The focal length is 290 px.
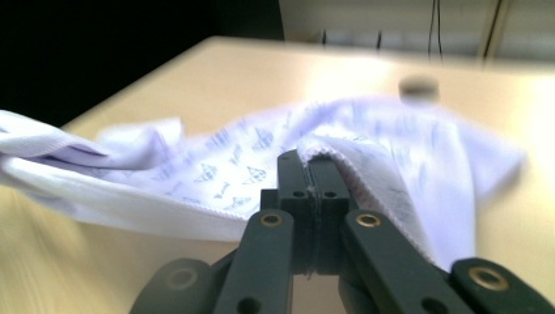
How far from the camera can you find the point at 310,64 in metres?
0.504

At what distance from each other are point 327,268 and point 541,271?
0.705 feet

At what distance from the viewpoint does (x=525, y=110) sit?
30.9 centimetres

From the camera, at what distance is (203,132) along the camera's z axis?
0.424m

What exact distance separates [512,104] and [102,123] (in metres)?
0.628

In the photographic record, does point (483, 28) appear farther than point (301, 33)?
No

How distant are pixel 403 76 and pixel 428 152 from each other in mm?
195

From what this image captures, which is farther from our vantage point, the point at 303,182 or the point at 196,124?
the point at 196,124

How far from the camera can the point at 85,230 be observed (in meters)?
0.333

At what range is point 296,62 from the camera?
52.5 cm

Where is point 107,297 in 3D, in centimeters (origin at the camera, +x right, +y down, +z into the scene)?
(-15.8, 13.2, 26.3)

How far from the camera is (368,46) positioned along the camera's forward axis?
1.804m

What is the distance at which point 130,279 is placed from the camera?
27.2cm

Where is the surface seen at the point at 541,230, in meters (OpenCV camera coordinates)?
(0.204, 0.057, 0.218)

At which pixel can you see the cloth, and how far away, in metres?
[229,172], 0.303 metres

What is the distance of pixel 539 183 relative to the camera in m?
0.246

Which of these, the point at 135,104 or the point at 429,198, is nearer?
the point at 429,198

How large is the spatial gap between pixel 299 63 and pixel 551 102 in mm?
350
